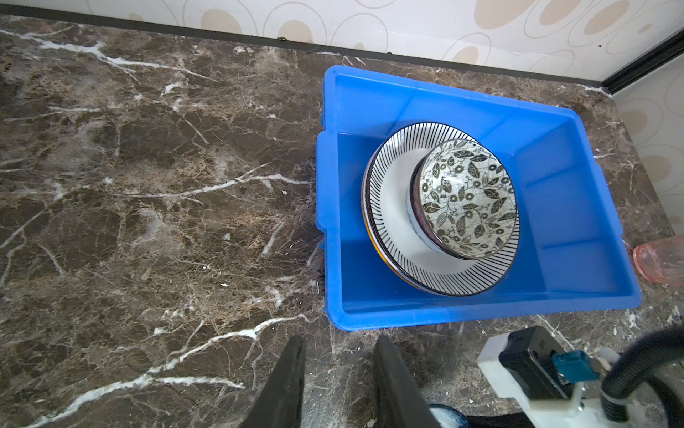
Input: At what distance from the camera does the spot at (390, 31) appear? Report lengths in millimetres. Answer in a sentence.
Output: Measured from the camera, the spot at (390, 31) is 412mm away.
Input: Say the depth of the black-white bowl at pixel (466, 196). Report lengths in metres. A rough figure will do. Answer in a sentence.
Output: The range from the camera to the black-white bowl at pixel (466, 196) is 0.29m.
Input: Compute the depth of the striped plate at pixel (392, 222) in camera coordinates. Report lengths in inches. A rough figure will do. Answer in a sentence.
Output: The z-distance from the camera to the striped plate at pixel (392, 222) is 11in.
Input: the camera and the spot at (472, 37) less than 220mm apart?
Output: no
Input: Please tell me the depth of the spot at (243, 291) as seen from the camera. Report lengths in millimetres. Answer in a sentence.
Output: The camera is separated from the spot at (243, 291) by 266mm.
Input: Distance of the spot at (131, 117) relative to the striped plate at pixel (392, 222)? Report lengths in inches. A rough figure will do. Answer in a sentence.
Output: The Euclidean distance from the striped plate at pixel (392, 222) to the spot at (131, 117) measures 13in.
